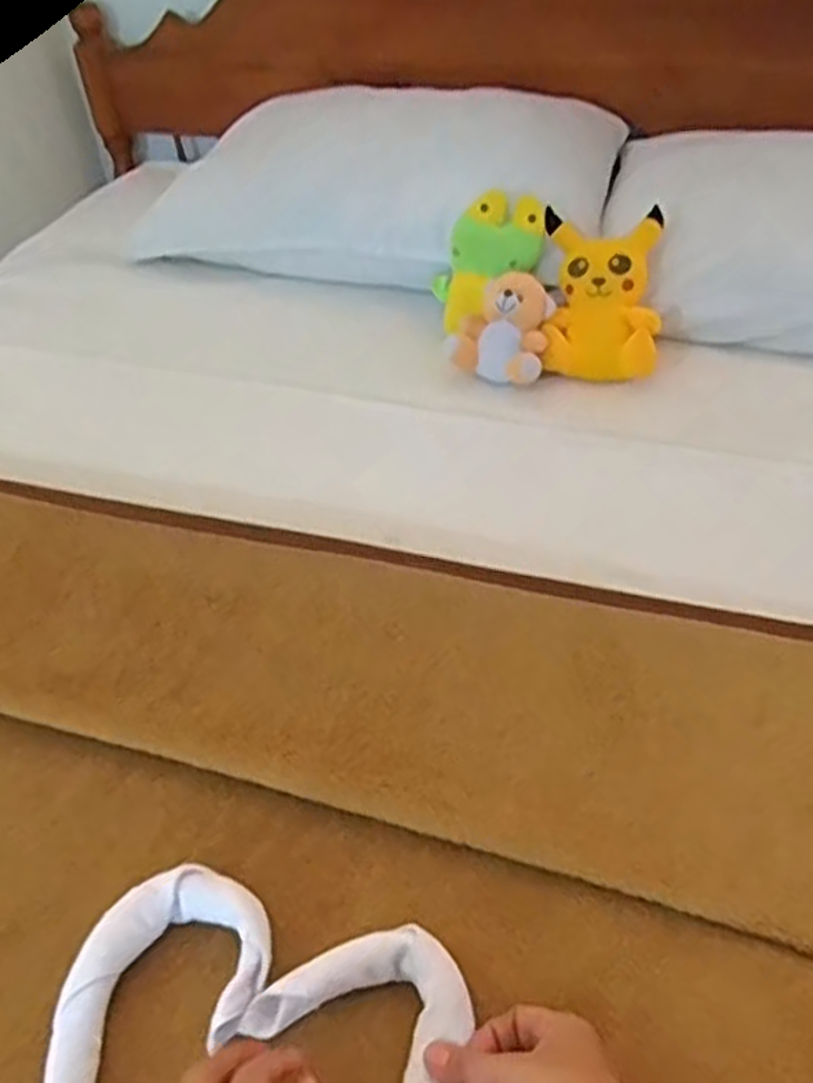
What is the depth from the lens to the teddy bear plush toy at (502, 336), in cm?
100.3
